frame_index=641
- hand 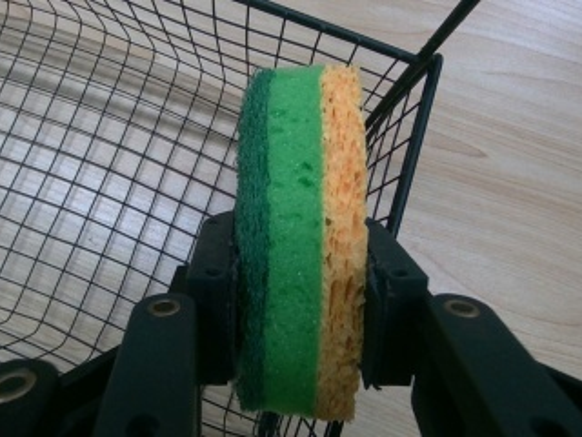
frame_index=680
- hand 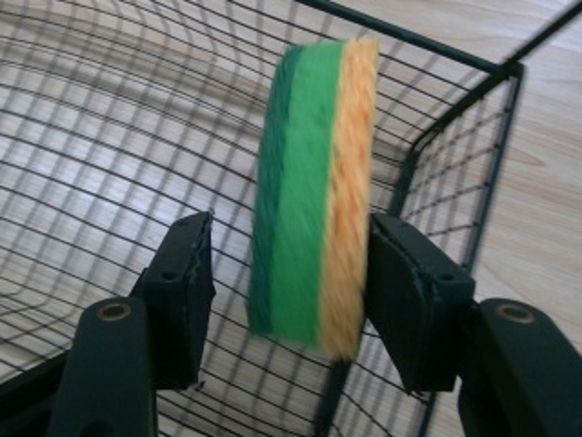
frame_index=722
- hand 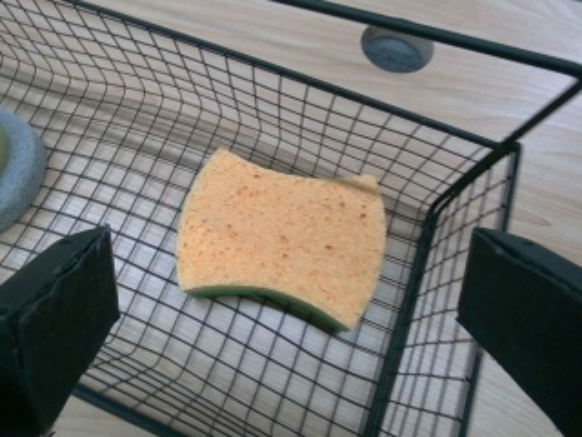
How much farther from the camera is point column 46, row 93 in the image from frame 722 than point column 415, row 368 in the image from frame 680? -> 17.3 cm
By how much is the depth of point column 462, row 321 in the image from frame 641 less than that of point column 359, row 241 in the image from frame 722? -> 12.4 cm
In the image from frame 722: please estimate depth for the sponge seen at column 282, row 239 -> 19.2 cm
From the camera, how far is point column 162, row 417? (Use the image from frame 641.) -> 4.6 cm
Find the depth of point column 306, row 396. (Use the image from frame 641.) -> 8.1 cm
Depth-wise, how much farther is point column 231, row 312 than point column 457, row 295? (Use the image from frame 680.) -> 10.9 cm
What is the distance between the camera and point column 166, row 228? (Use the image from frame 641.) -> 18.0 cm
